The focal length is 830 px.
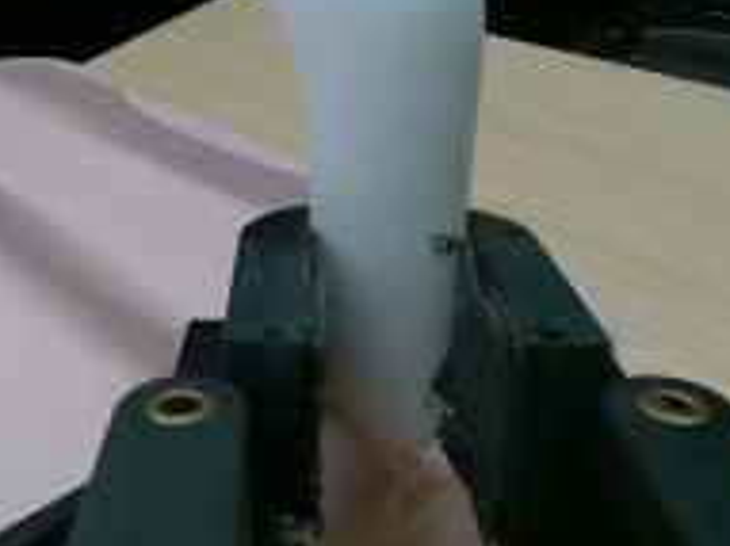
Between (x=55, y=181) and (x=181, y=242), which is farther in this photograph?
(x=55, y=181)

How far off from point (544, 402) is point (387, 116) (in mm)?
32

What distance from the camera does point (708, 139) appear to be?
1.559ft

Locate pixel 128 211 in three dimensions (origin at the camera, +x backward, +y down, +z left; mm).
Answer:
(-199, -15, 58)

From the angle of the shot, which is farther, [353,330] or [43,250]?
[43,250]

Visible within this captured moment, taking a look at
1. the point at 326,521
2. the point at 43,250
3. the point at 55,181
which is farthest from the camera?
the point at 55,181

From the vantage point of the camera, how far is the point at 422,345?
0.320 ft

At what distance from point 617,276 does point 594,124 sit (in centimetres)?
13.9

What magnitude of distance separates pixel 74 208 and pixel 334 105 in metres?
0.13

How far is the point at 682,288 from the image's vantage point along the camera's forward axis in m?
0.38

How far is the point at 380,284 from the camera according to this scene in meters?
0.10

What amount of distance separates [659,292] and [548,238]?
0.06 meters

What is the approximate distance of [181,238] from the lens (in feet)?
0.62

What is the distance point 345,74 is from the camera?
0.280 ft

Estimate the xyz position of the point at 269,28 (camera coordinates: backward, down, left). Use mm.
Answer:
(-637, -192, 75)

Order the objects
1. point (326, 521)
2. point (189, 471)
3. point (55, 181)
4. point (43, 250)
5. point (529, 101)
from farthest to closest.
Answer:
point (529, 101) > point (55, 181) > point (43, 250) > point (326, 521) > point (189, 471)

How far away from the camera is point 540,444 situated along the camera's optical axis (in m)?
0.08

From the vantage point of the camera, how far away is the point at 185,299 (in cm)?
16.8

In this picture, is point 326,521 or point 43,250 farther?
point 43,250

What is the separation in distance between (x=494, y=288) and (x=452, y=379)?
1.4 centimetres

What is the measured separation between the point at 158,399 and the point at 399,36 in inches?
1.65

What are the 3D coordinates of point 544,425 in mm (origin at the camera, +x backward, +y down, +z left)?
(-78, 14, -16)

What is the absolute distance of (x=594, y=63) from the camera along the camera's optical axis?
55.5 centimetres
